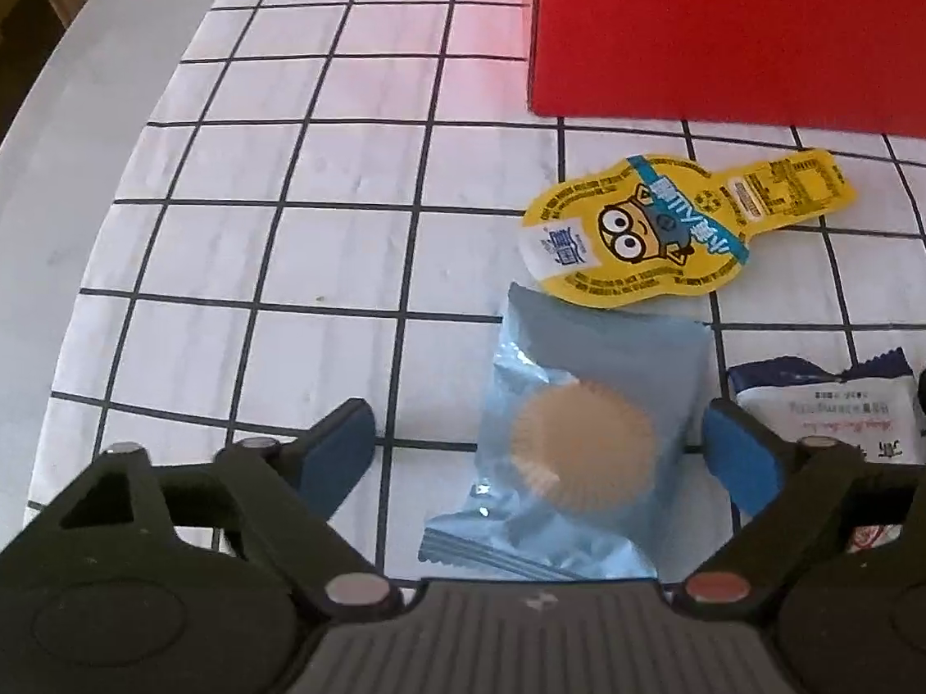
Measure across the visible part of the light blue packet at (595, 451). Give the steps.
Physical size ≈ 5.1 cm
Edge pixels: (482, 420), (676, 473)
Size in pixels = √((676 - 482)² + (473 - 420)²) = 201 px
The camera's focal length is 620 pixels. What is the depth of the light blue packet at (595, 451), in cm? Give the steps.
Depth = focal length × physical size / size in pixels = 620 × 5.1 / 201 = 15.7 cm
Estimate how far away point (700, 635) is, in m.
0.05
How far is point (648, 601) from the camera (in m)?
0.06
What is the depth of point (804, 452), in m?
0.09
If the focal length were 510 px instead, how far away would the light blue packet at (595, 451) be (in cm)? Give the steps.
Depth = focal length × physical size / size in pixels = 510 × 5.1 / 201 = 12.9 cm
